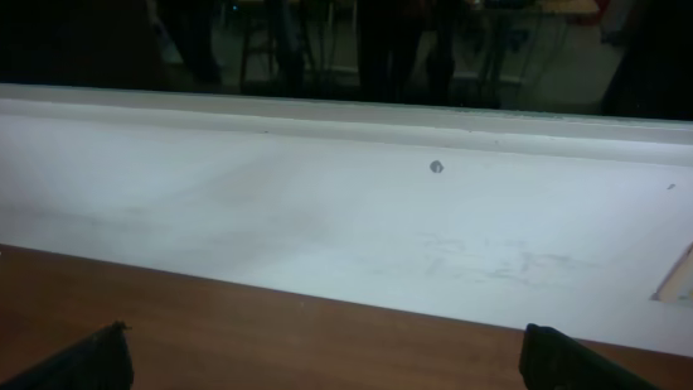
The range from the camera to the white wall located at 347,222 is 65.4 cm.
The range from the camera to the point at 427,107 is 56.0 cm.
The range from the camera to the point at 450,366 is 68.7 cm.
The range from the camera to the point at 611,176 is 51.0 cm.
